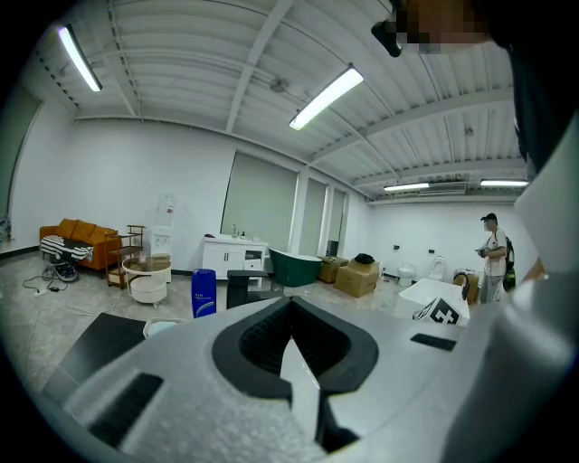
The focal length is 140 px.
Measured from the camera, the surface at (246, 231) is 2.8 meters away.
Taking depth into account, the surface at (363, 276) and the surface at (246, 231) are 2.5 meters apart.
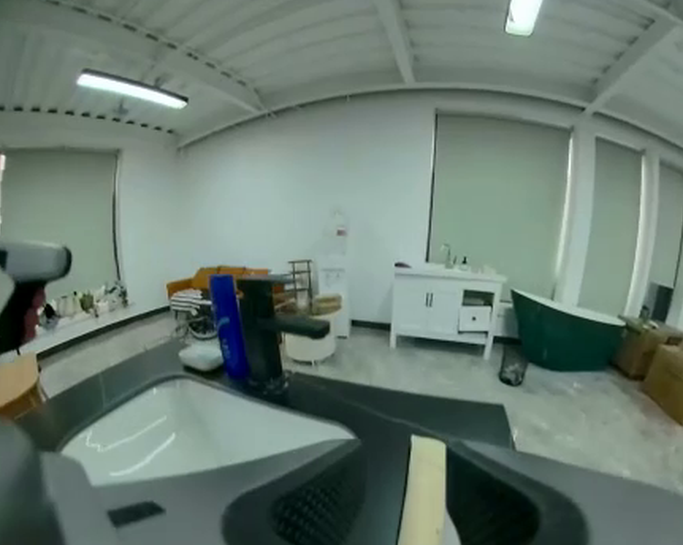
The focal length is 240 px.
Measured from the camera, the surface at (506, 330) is 2.2 meters away.
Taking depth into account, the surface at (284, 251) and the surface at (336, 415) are 3.1 meters apart.
